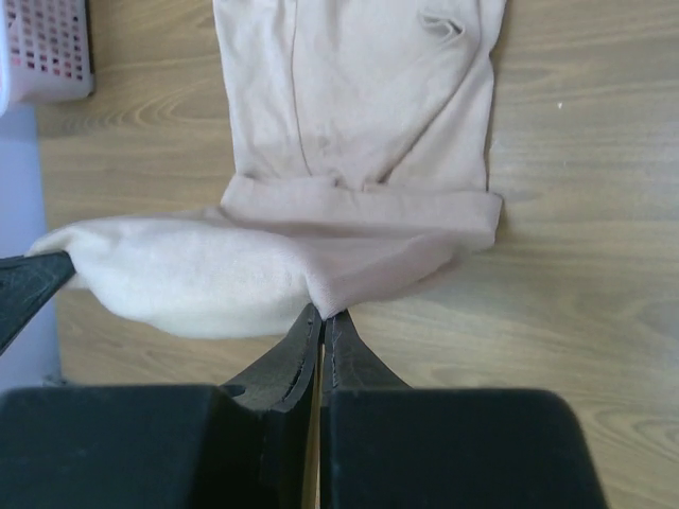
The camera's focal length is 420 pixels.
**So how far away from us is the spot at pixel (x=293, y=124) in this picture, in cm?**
Around 35.1 cm.

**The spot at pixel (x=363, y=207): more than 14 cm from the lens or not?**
Yep

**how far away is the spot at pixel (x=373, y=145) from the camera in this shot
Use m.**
Somewhere near 0.307 m.

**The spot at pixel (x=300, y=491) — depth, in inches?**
Somewhere near 2.7 in.

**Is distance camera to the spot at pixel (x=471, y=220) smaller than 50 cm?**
Yep

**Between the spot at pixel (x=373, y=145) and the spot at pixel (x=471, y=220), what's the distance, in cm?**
~9.2 cm

